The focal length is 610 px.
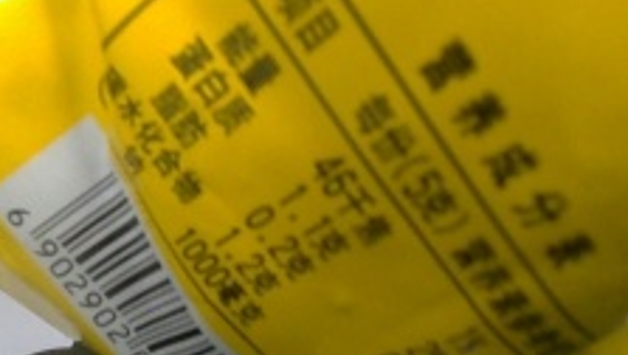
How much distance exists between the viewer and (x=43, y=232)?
58mm

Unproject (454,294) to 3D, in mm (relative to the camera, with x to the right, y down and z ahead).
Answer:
(11, 10, 51)

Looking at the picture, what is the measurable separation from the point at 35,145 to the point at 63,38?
1.0 cm

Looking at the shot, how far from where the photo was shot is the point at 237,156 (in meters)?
0.050

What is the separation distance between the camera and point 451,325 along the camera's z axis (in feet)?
0.171

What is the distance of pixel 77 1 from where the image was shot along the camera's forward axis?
0.053m

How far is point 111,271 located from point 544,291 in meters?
0.039

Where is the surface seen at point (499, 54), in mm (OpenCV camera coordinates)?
(12, -8, 44)

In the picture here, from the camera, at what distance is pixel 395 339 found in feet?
0.176

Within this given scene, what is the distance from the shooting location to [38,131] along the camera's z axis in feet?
0.182

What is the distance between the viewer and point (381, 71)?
0.046 meters

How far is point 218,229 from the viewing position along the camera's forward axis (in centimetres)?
5.3

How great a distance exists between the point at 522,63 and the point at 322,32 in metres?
0.014

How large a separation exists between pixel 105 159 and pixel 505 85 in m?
0.035

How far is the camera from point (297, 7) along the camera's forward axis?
46 mm

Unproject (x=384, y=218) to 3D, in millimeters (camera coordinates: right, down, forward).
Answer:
(5, 3, 50)

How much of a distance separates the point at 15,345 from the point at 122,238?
0.127 metres
